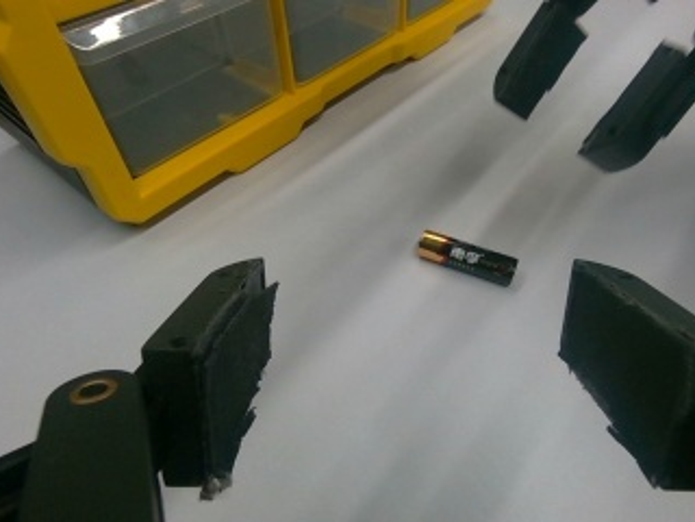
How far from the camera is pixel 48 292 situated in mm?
247

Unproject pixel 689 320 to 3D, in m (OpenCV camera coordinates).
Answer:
(0.057, 0.010, 0.074)

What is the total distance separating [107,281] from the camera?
0.820 feet

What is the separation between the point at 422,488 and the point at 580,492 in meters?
0.06

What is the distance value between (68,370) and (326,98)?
0.737 ft

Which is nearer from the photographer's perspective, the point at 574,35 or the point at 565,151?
the point at 574,35

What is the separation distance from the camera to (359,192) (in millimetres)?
285

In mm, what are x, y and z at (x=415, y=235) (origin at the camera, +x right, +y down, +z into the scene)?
(38, -14, 259)

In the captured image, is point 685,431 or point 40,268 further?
point 40,268

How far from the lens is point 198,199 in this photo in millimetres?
288

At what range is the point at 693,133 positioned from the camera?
30.7 centimetres

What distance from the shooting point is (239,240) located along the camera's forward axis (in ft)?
0.87

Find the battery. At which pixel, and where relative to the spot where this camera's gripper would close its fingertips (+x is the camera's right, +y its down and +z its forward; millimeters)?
(468,257), offset (44, -9, 119)

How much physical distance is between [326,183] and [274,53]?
0.08 metres

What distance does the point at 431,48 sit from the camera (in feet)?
1.28

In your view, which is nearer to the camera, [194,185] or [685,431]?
[685,431]

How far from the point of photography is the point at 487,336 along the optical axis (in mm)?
216

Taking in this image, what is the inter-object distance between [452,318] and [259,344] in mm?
149
